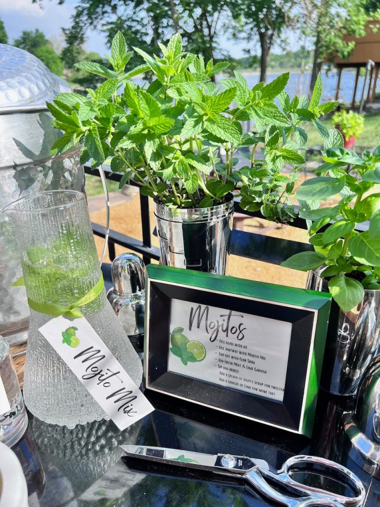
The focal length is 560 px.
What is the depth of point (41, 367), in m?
0.612
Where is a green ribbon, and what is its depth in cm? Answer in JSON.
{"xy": [70, 308], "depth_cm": 58.1}
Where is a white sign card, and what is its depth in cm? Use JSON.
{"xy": [229, 347], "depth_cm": 60.7}
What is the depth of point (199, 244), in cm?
66.3
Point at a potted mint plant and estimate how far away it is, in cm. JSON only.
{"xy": [192, 144], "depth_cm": 64.5}
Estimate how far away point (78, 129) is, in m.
0.595
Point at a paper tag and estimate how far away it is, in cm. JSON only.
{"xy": [97, 370], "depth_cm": 59.7}
